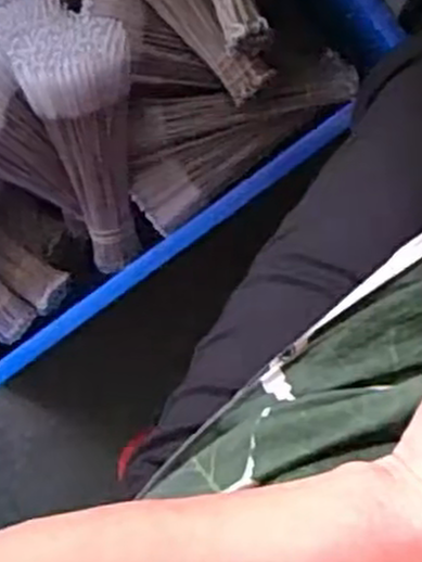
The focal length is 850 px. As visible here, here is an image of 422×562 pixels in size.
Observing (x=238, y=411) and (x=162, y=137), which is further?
(x=162, y=137)

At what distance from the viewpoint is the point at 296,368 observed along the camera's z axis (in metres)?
0.447

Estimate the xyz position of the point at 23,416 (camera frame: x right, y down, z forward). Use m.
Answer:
(-0.240, 0.173, 1.093)

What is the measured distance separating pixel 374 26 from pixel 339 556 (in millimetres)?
564

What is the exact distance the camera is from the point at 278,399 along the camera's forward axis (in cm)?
44.1

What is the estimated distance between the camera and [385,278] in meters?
0.457

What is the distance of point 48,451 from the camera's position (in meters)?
1.122

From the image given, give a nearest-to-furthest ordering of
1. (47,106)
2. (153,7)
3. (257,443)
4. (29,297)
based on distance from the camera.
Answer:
(257,443)
(47,106)
(153,7)
(29,297)

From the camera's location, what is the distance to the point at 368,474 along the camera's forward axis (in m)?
0.339

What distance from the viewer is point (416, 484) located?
1.080ft

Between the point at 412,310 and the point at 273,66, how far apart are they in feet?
1.452

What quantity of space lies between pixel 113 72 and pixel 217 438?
397 mm

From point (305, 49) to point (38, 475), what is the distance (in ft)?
2.135

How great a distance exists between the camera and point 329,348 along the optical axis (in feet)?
1.474

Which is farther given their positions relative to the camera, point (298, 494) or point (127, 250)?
point (127, 250)

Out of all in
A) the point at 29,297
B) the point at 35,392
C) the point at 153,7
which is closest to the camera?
the point at 153,7

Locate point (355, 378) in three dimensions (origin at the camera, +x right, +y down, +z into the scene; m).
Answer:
(0.076, 0.051, 0.446)

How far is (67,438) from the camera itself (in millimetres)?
1130

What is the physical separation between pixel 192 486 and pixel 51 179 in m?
0.466

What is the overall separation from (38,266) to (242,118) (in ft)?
0.851

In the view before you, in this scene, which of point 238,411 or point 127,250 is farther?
point 127,250

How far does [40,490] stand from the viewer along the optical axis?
44.51 inches

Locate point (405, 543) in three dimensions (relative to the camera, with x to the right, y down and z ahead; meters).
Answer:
(0.072, 0.097, 0.318)
